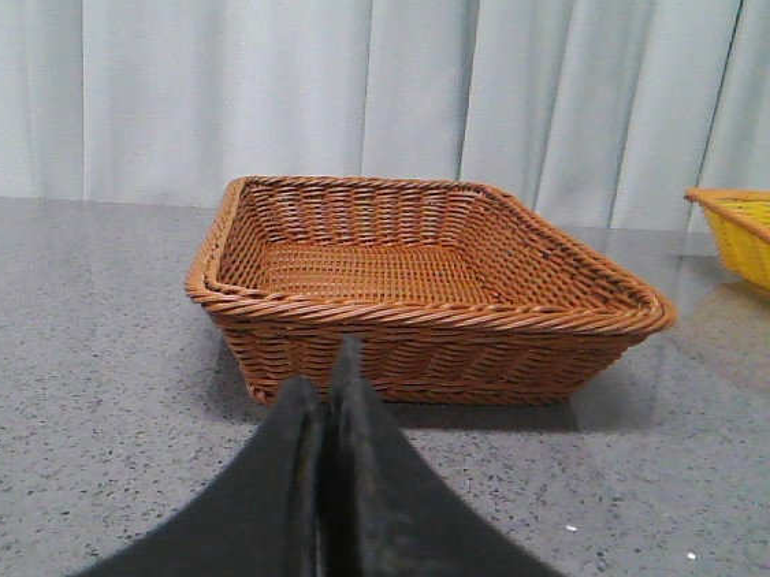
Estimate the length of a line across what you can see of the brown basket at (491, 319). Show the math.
Physical span ≈ 23.6 cm
Edge pixels: (186, 288), (657, 291)
Span in pixels = sqrt((657 - 186)^2 + (291 - 288)^2) = 471 px
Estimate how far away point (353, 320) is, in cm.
29.9
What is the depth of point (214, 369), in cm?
38.4
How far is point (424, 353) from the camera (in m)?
0.320
